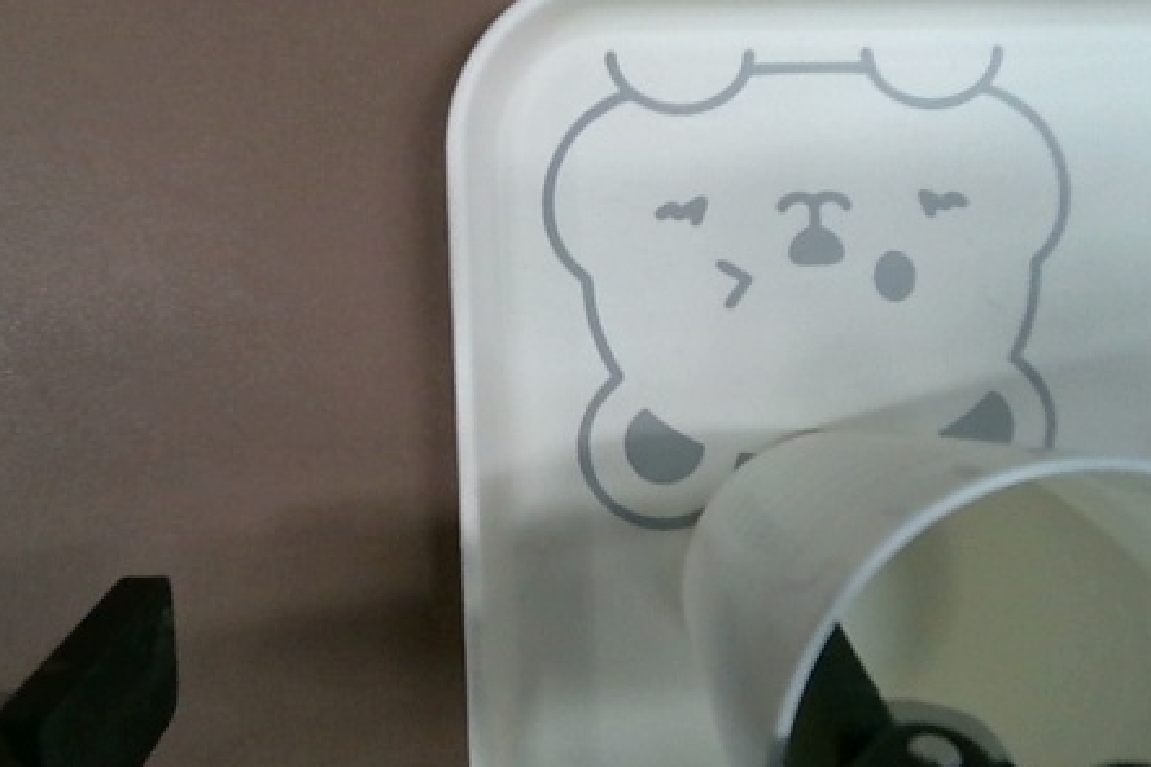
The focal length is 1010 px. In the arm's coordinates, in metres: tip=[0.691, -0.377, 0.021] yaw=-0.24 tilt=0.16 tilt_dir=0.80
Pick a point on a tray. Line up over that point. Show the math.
Tray: at (1027, 206)
Where the gripper would land: (467, 607)
Gap right in the picture ≈ 0.111 m
Gap up in the picture ≈ 0.071 m
Picture right, in the arm's axes = (cos(yaw), sin(yaw)) = (cos(-0.24), sin(-0.24)) = (0.971, -0.238)
Picture up, in the arm's axes = (-sin(yaw), cos(yaw)) = (0.238, 0.971)
Move = gap right × picture right + gap up × picture up = 0.111 × (0.971, -0.238) + 0.071 × (0.238, 0.971) = (0.125, 0.043) m
Target = tip + move = (0.691, -0.377) + (0.125, 0.043) = (0.816, -0.334) m
Distance to move = √(0.125² + 0.043²) = 0.132 m
Lined up already (within 0.02 m)? 0.132 ≥ 0.02, so no
